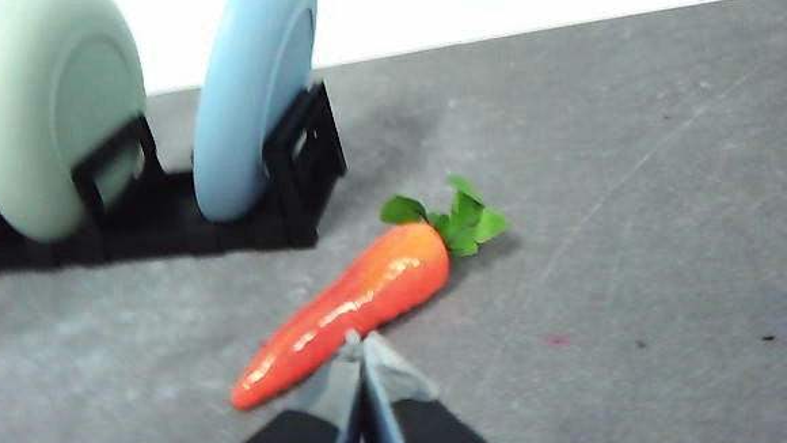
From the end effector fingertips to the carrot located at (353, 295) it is 18.7 centimetres.
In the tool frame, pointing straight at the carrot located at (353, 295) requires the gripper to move down.
